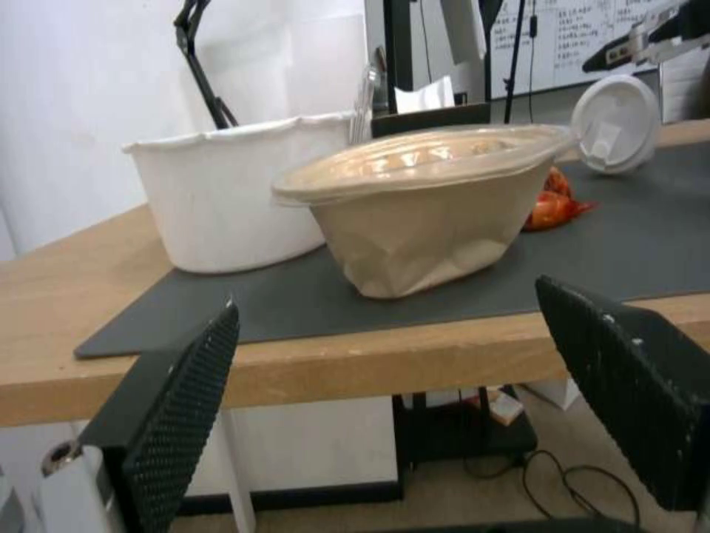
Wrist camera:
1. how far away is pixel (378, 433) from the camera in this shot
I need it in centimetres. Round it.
It's roughly 104 centimetres from the lens.
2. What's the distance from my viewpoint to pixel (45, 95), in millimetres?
It's roughly 799 millimetres from the lens.
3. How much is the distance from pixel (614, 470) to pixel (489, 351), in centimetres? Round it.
I get 121 centimetres.
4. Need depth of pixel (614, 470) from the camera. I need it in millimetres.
Roughly 1071 millimetres from the viewpoint.
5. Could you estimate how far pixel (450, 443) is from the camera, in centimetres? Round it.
Roughly 115 centimetres from the viewpoint.
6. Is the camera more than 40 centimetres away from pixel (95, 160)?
yes
